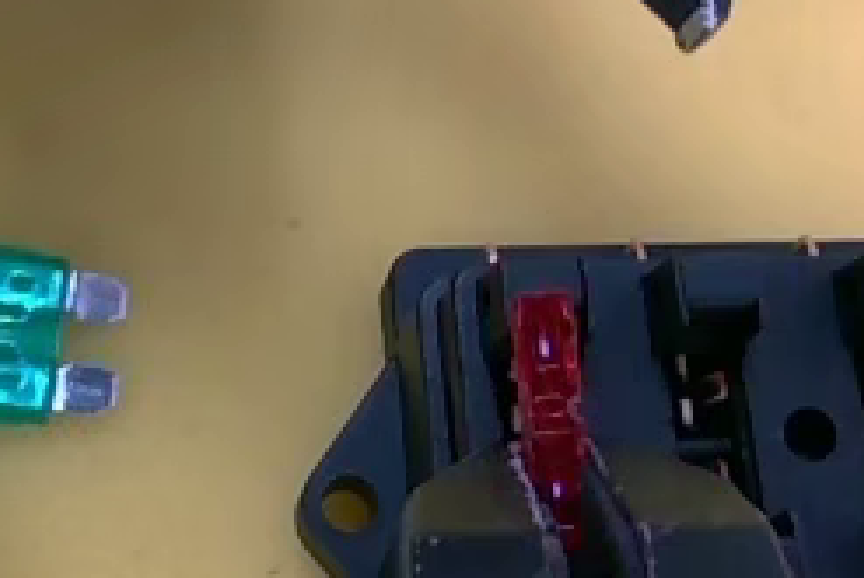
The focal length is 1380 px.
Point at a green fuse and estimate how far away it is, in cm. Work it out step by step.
Pixel: (1, 303)
Endpoints: (15, 423), (35, 253)
Size in pixels = sqrt((35 - 15)^2 + (423 - 253)^2) = 171 px
Actual size: about 1.7 cm
Distance = focal length * actual size / size in pixels = 1380 * 1.7 / 171 = 13.7 cm
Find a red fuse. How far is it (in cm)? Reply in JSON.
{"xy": [547, 345], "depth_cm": 11.3}
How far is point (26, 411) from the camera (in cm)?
13.1
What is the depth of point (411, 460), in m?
0.130
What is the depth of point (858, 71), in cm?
16.5
